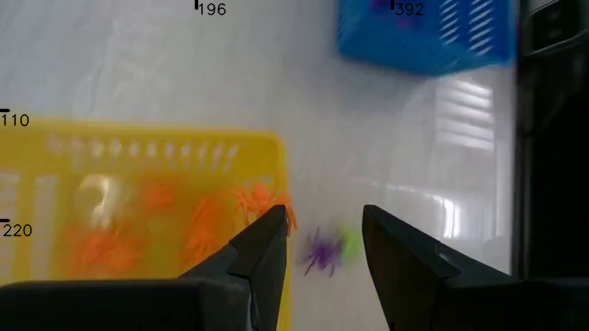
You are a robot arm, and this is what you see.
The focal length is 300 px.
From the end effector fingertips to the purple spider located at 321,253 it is 85 millimeters.
